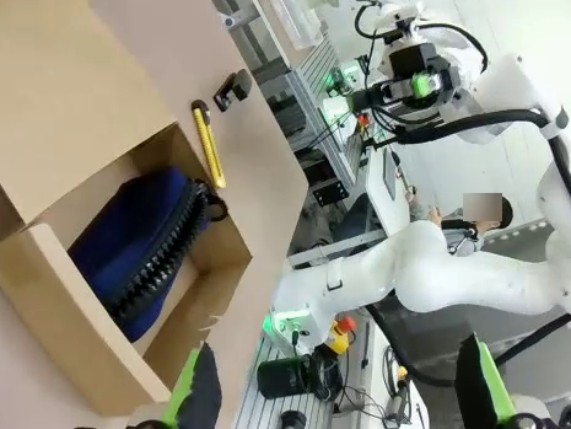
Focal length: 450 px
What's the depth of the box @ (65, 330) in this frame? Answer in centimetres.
Roughly 30.4 centimetres
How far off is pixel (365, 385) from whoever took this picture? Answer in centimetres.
Roughly 108.3 centimetres
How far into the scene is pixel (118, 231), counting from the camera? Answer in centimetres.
Roughly 37.8 centimetres
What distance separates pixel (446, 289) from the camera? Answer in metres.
Roughly 0.755 metres
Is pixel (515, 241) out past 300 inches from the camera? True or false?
False
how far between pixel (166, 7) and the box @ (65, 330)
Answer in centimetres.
Roughly 56.4 centimetres
